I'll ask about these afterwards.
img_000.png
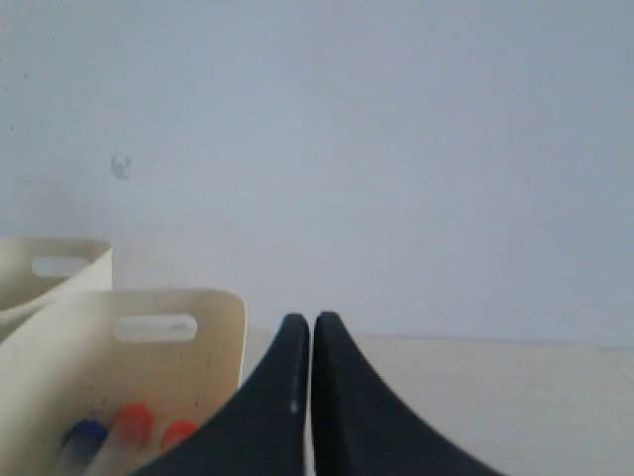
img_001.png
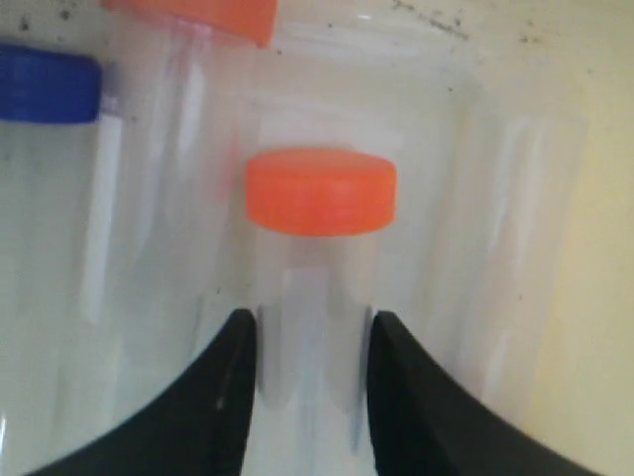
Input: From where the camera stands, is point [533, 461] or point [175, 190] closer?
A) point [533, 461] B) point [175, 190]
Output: A
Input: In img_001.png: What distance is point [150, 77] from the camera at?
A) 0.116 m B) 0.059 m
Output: A
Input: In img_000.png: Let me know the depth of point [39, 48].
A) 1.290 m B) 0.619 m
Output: B
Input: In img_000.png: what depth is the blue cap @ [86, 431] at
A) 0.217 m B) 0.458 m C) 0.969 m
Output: B
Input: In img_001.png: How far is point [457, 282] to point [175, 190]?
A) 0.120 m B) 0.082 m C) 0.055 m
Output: B
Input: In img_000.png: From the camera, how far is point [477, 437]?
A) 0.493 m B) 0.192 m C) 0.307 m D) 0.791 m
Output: A
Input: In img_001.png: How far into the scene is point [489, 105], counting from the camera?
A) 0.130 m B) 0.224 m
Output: A
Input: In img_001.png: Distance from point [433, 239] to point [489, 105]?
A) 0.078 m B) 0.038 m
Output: B
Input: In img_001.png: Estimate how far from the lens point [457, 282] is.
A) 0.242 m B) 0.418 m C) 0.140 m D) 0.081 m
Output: C
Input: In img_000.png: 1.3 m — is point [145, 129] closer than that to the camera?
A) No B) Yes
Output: B
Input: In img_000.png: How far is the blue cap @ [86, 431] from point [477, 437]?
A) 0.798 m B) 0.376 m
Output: B
